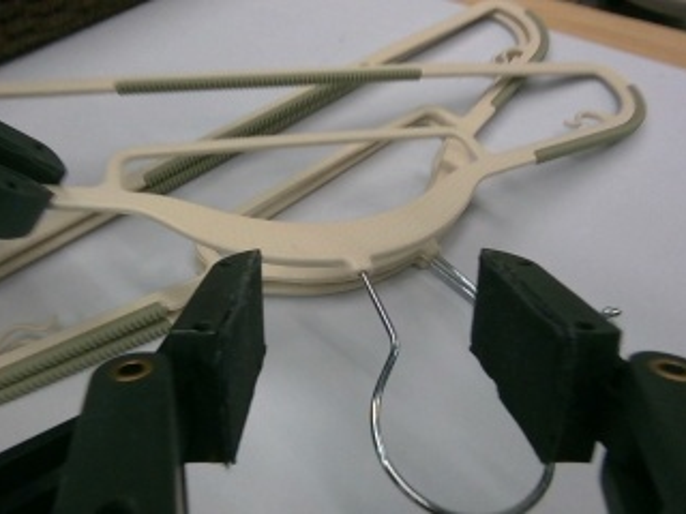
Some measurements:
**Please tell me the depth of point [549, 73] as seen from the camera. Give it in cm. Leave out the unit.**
28.8

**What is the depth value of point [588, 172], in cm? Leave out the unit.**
23.7

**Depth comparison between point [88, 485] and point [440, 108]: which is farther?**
point [440, 108]

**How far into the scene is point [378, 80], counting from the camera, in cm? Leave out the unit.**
27.7

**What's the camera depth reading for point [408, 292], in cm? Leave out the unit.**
19.6

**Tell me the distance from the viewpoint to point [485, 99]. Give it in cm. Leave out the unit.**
27.2

